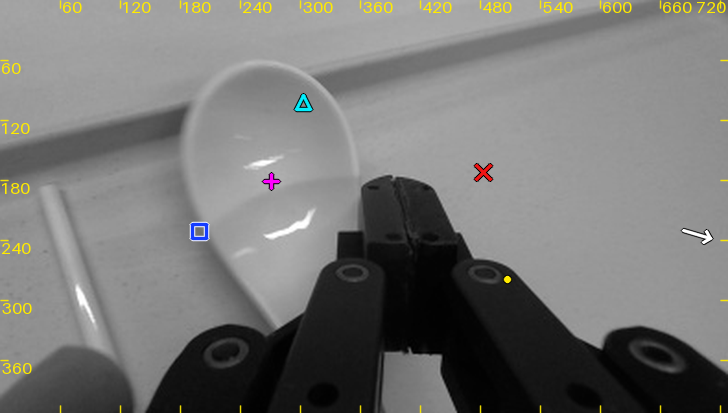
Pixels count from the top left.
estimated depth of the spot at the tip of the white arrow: 162 mm.
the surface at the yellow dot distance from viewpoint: 73 mm.
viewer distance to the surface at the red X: 136 mm.
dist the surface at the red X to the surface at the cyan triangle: 65 mm.
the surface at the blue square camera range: 102 mm.
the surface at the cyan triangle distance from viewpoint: 115 mm.
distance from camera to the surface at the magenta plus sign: 112 mm.
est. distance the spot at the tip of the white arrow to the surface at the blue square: 190 mm.
